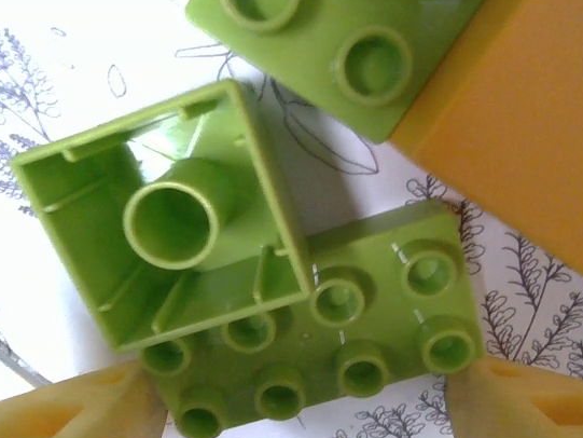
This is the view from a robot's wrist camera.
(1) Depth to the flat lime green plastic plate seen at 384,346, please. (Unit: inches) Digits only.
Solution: 3.0
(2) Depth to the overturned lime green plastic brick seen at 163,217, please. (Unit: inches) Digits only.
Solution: 2.7
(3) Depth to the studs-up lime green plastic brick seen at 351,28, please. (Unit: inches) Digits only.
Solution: 2.3
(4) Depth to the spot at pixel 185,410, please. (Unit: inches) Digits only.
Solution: 3.1
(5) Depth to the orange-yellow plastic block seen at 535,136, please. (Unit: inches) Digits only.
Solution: 2.2
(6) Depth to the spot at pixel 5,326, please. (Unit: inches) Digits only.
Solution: 3.6
